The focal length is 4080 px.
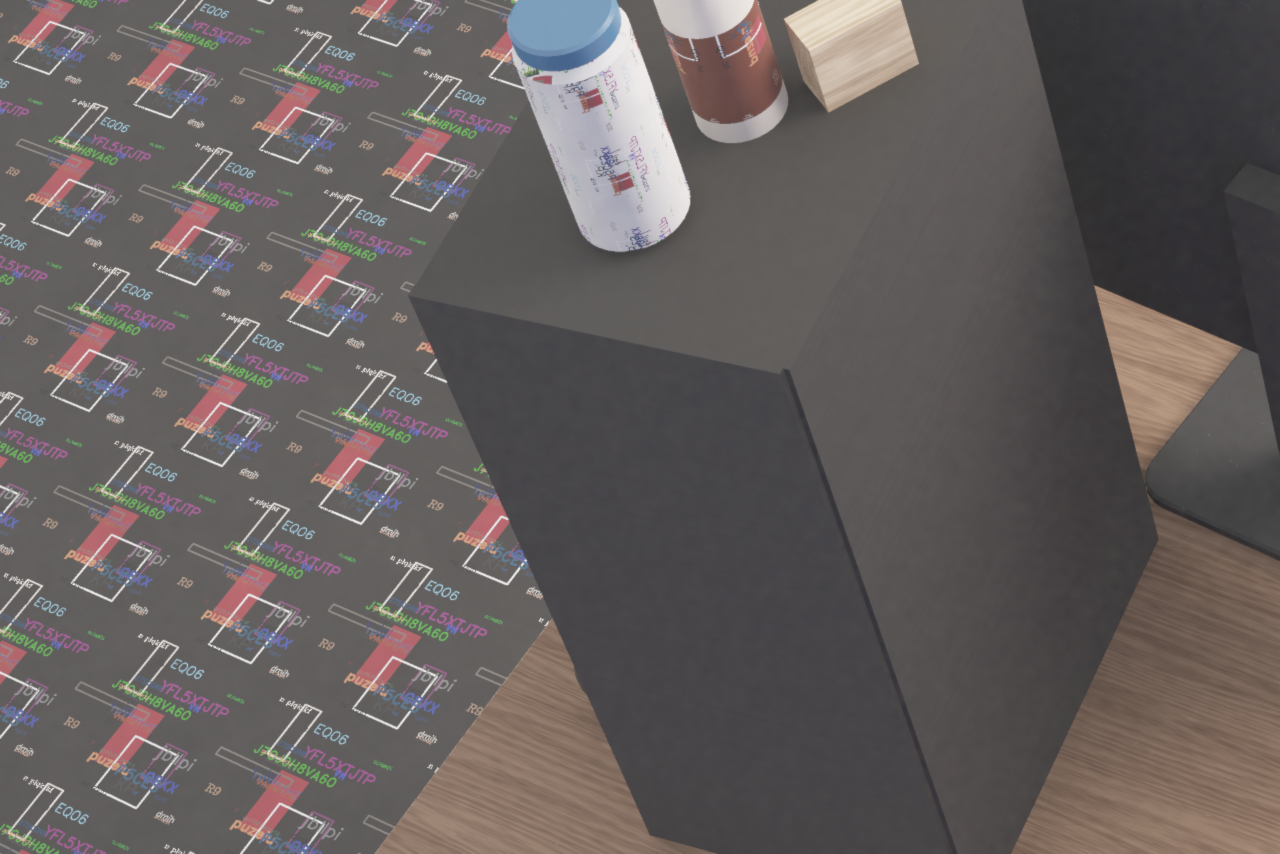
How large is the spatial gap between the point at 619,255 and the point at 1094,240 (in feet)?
1.753

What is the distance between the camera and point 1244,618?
8.342 ft

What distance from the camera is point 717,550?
223.2 centimetres

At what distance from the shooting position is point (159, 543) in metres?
3.666

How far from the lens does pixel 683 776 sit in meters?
2.467

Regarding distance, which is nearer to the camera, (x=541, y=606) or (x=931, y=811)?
(x=931, y=811)

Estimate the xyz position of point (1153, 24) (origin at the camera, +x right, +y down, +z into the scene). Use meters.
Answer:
(0.297, -0.233, 2.361)

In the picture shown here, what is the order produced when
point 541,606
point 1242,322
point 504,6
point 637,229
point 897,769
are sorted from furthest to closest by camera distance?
point 504,6
point 541,606
point 1242,322
point 897,769
point 637,229

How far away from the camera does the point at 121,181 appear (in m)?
3.979

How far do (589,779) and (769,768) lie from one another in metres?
0.213

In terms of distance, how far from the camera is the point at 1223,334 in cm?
256.9

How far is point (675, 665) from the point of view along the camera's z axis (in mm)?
2359

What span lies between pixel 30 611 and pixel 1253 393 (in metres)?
1.396

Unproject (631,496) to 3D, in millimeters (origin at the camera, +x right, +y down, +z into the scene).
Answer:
(-5, 38, 2227)

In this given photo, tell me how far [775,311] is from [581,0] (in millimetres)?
189

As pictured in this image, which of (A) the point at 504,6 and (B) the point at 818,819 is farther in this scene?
(A) the point at 504,6

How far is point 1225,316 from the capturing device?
2551 millimetres
